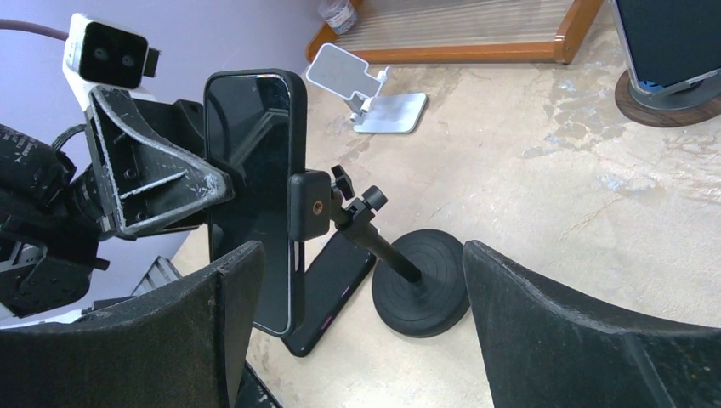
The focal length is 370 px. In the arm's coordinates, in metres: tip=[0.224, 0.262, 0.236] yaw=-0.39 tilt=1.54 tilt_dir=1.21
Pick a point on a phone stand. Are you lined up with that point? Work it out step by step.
Phone stand: at (386, 114)
Going straight down, the gripper lands at: (515, 364)
Gap right in the image ~ -0.098 m
Gap up in the image ~ 0.353 m
Image right, in the arm's axes = (cos(yaw), sin(yaw)) = (cos(-0.39), sin(-0.39)) = (0.925, -0.380)
Image up, in the arm's axes = (-sin(yaw), cos(yaw)) = (0.380, 0.925)
Move = gap right * image right + gap up * image up = -0.098 * (0.925, -0.380) + 0.353 * (0.380, 0.925) = (0.043, 0.364) m
New position = tip + move = (0.224, 0.262) + (0.043, 0.364) = (0.267, 0.626) m
Distance to move = sqrt(0.043**2 + 0.364**2) = 0.367 m
Lined up (within 0.02 m)? 0.367 >= 0.02, so no
